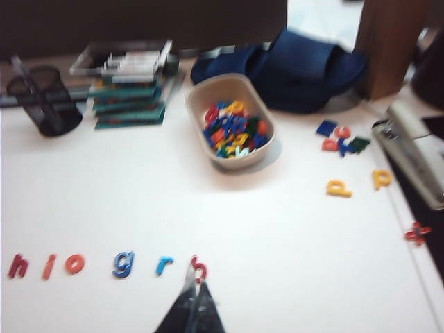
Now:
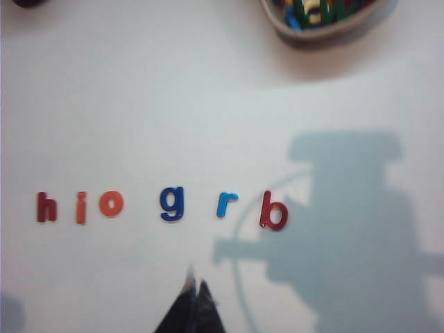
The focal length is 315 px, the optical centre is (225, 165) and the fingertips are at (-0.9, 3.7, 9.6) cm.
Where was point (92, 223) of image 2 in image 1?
[56, 279]
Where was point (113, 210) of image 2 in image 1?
[75, 269]
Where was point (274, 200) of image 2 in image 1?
[198, 262]
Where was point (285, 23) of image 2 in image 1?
[214, 155]
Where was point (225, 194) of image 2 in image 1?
[164, 258]
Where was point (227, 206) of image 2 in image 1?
[164, 267]
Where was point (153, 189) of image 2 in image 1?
[109, 253]
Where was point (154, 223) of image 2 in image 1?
[107, 279]
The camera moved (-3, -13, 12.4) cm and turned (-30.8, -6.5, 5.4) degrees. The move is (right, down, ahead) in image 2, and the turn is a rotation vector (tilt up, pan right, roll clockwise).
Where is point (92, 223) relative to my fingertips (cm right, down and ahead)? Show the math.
Match in image 1: (56, 279)
Lens distortion: small
Corrected for the turn = (56, 279) rotated by (30.8, 6.5, -5.4) degrees = (110, 115)
Parallax in y = 115 − 223 = -108 px
Pixels from centre = 115 − 165 = -50 px
Depth = (focal length × move down − pixels from centre × move ahead) / parallax = (315 × (-13) − (-50) × 12.4) / (-108) = (-4095 − (-620)) / (-108) = -3475 / (-108) = 32.2 cm
Right of the camera = (x − centre x) × depth / focal length = (92 − 225) × 32.2 / 315 = -13.6 cm
Down from the camera = (y − centre y) × depth / focal length = (223 − 165) × 32.2 / 315 = 5.9 cm
Offset = (right, down, depth) − fingertips = (-13.6, 5.9, 32.2) − (-0.9, 3.7, 9.6) = (-12.7, 2.2, 22.6) cm
Is that point where the fingertips would close? no
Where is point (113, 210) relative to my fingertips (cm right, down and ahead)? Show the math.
Match in image 1: (75, 269)
Lens distortion: small
Corrected for the turn = (75, 269) rotated by (30.8, 6.5, -5.4) degrees = (124, 105)
Parallax in y = 105 − 210 = -105 px
Pixels from centre = 105 − 165 = -60 px
Depth = (focal length × move down − pixels from centre × move ahead) / parallax = (315 × (-13) − (-60) × 12.4) / (-105) = (-4095 − (-744)) / (-105) = -3351 / (-105) = 31.9 cm
Right of the camera = (x − centre x) × depth / focal length = (113 − 225) × 31.9 / 315 = -11.3 cm
Down from the camera = (y − centre y) × depth / focal length = (210 − 165) × 31.9 / 315 = 4.6 cm
Offset = (right, down, depth) − fingertips = (-11.3, 4.6, 31.9) − (-0.9, 3.7, 9.6) = (-10.4, 0.9, 22.3) cm
Is that point where the fingertips would close? no
